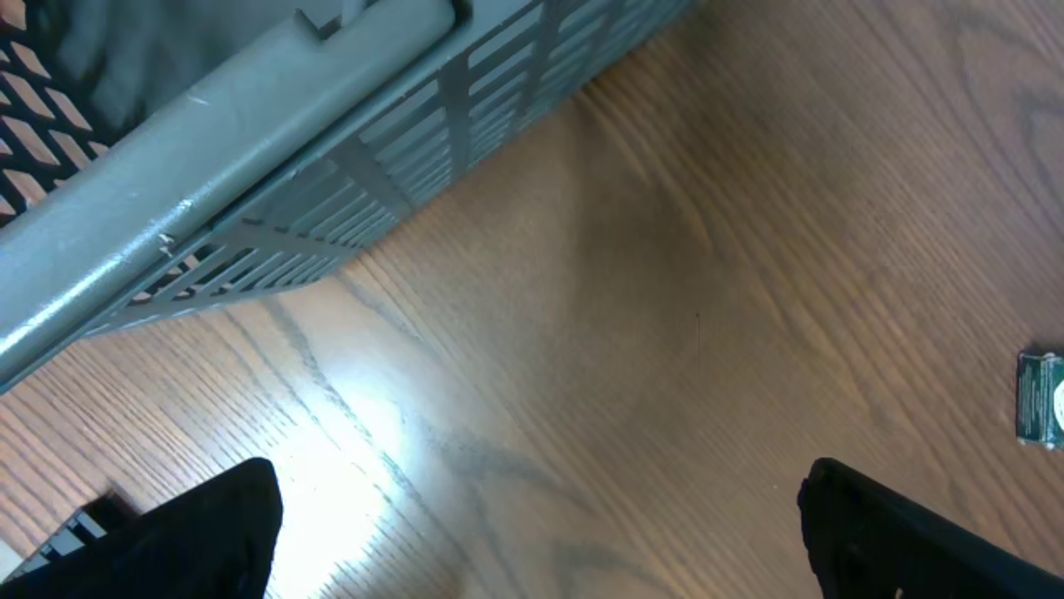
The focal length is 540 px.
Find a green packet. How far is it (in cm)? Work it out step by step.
Location: (1039, 368)
Edge pixels: (1039, 355), (1039, 443)
Apparent size = 443 - 355 = 88 px
Actual size ~ 6.2 cm
Distance from the camera = focal length * actual size / apparent size = 540 * 6.2 / 88 = 38.0 cm
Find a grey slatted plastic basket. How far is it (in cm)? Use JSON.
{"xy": [305, 92], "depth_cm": 8.2}
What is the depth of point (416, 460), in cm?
35.7
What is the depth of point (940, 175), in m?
0.39
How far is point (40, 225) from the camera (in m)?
0.07
